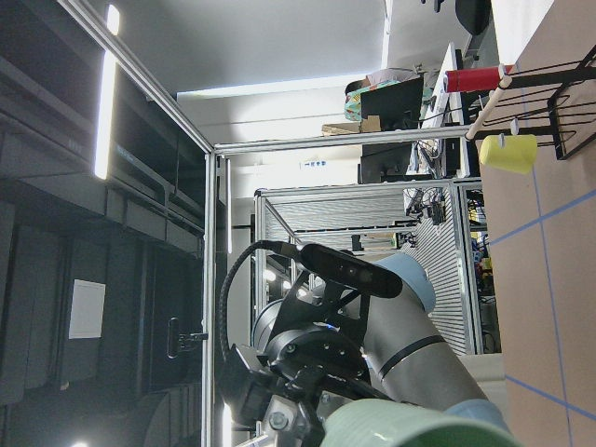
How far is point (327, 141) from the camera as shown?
1568 mm

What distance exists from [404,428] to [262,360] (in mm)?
147

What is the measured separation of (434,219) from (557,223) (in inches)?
55.97

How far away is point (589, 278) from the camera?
78.7 cm

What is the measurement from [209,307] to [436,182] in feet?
4.055

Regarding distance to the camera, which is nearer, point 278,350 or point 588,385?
point 278,350

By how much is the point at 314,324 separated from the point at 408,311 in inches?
5.63

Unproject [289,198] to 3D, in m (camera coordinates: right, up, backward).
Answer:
(-0.052, 0.134, -2.487)

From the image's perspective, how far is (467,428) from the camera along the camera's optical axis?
0.166m

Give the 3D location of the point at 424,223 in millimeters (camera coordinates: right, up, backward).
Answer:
(810, -13, -2764)

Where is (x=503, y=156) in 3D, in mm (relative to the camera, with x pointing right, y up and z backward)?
(384, 122, -803)

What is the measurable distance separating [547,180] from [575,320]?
0.986ft

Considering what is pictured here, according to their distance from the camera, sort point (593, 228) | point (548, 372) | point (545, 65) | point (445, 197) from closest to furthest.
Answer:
point (593, 228)
point (545, 65)
point (548, 372)
point (445, 197)

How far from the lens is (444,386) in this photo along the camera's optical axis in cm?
39.1

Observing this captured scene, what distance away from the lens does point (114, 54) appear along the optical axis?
97.4cm

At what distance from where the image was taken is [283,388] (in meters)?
0.224

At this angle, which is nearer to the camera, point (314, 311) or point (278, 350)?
point (278, 350)

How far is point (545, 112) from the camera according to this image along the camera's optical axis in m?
0.857

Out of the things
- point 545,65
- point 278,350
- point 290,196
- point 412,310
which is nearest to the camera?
point 278,350

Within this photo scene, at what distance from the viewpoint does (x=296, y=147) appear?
159.4cm

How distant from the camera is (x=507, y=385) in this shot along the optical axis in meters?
1.287

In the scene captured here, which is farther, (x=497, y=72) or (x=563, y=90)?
(x=497, y=72)

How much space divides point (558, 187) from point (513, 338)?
1.692 ft
